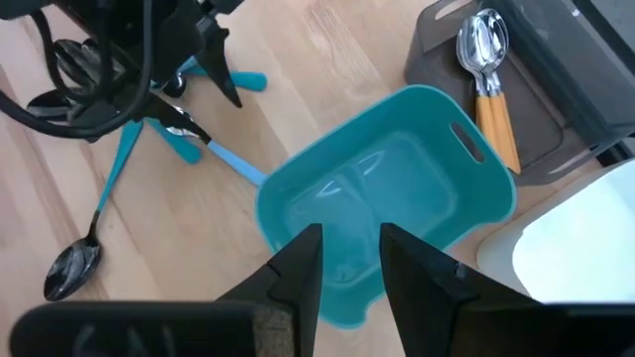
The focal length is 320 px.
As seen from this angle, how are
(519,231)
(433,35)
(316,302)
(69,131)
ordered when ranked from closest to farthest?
(316,302) < (69,131) < (519,231) < (433,35)

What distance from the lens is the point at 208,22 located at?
27.0 centimetres

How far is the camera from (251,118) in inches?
14.42

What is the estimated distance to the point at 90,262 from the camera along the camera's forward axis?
32.0 cm

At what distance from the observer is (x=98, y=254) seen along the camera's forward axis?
328mm

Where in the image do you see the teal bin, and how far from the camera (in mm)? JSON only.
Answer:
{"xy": [398, 198], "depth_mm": 348}

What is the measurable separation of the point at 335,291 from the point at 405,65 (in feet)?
0.863

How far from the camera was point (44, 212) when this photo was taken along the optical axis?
0.343 m

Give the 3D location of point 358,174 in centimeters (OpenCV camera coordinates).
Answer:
(4.3, -0.8, 35.2)

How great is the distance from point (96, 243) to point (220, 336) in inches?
14.76

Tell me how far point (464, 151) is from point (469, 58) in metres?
0.121

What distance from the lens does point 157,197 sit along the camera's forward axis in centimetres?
34.8

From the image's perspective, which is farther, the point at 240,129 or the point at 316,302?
the point at 240,129

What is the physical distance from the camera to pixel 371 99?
373 mm

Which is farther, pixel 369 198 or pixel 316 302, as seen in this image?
pixel 369 198

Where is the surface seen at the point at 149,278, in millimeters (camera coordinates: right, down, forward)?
(-177, 101, 332)

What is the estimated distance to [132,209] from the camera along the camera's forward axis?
0.345 metres

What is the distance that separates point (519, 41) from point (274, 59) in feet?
0.934
